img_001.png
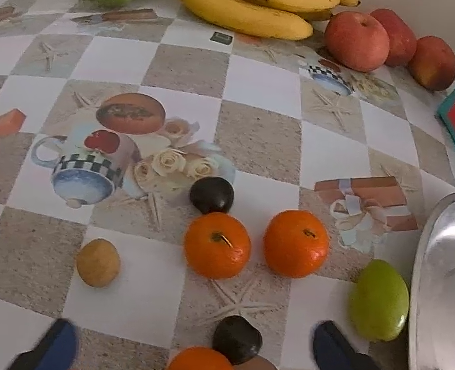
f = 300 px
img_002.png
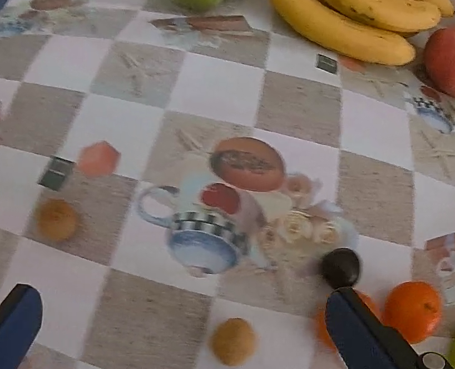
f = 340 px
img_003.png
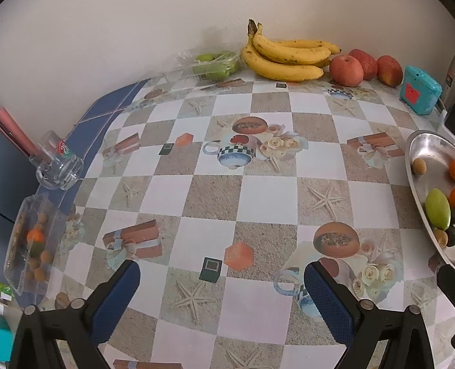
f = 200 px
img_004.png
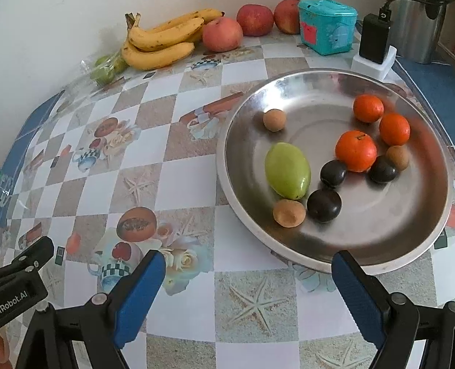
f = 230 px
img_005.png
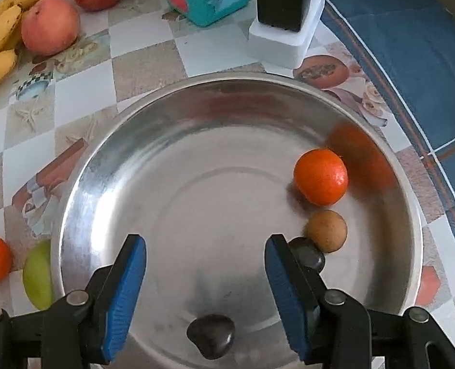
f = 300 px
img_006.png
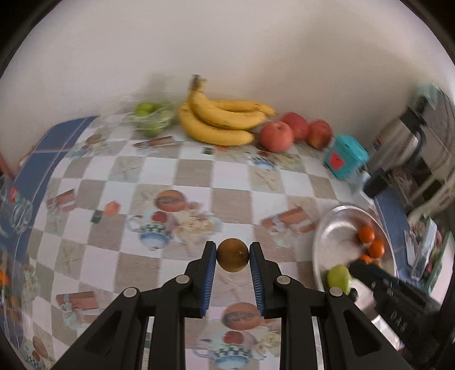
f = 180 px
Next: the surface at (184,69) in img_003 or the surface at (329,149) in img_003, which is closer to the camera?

The surface at (329,149) in img_003 is in front.

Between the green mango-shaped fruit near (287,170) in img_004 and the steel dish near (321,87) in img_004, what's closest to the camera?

The green mango-shaped fruit, it seems.

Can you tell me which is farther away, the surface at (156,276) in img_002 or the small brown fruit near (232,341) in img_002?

That would be the surface at (156,276) in img_002.

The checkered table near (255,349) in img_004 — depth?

I'd estimate 5.5 inches.

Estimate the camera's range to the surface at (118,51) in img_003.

Close to 17.8 inches.

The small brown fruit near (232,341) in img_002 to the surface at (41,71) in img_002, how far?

About 10.2 inches apart.

